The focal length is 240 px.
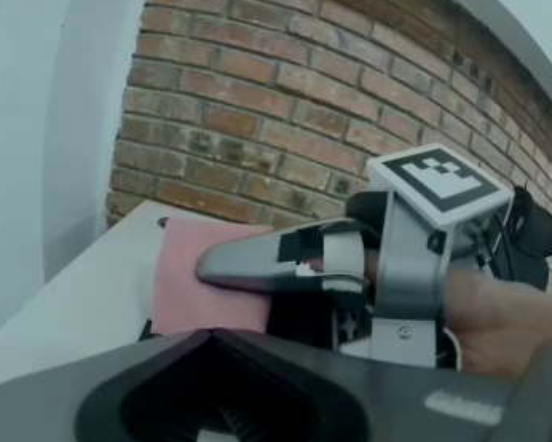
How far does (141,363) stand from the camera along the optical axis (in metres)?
0.07

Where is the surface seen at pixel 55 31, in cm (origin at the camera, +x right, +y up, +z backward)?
(-27.9, 26.8, -18.1)

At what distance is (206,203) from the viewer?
502mm

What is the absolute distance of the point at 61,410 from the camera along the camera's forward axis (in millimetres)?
35

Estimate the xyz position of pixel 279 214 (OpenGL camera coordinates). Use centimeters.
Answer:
(0.9, 1.4, -54.2)

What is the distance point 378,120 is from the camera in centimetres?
51.8

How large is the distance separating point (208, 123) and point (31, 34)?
34.8cm

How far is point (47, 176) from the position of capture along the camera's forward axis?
257mm

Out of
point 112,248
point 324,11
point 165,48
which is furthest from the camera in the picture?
point 324,11

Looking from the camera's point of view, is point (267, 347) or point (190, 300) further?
point (190, 300)

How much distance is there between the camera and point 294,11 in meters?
0.41

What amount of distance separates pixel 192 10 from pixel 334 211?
0.53 meters

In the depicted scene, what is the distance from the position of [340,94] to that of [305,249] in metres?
0.46

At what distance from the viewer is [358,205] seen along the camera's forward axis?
0.13 metres

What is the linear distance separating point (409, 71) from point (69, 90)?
0.68 metres

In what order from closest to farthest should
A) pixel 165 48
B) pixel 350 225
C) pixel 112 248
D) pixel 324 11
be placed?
pixel 350 225 < pixel 112 248 < pixel 165 48 < pixel 324 11

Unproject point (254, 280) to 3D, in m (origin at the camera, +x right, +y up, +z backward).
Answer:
(-0.011, -0.034, -0.137)

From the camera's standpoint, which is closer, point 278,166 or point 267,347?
point 267,347

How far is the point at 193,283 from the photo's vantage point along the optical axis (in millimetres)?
155

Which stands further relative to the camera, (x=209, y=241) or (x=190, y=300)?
(x=209, y=241)

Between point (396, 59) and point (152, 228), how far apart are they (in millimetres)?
625

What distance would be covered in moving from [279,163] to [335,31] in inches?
12.20

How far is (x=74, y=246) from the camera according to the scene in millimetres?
378
